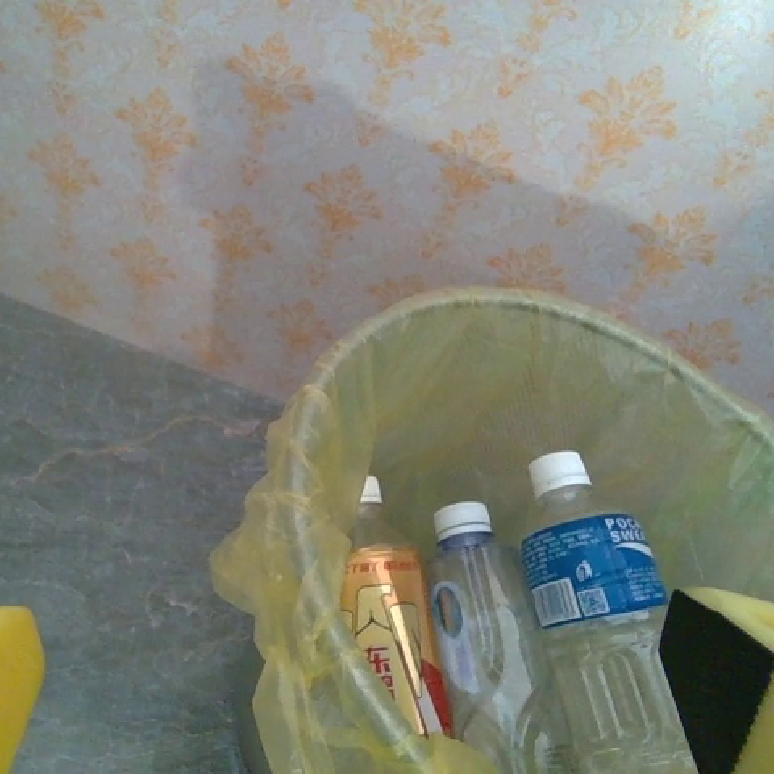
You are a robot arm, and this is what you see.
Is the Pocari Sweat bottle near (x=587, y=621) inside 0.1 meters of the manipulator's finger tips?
No.
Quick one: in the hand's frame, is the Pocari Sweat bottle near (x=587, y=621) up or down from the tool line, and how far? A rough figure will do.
0.16 meters down.
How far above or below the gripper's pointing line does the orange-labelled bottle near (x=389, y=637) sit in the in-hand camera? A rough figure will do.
0.18 meters down.
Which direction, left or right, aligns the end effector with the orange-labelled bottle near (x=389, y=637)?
Right.
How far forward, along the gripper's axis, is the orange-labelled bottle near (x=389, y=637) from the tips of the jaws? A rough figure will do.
0.16 meters.
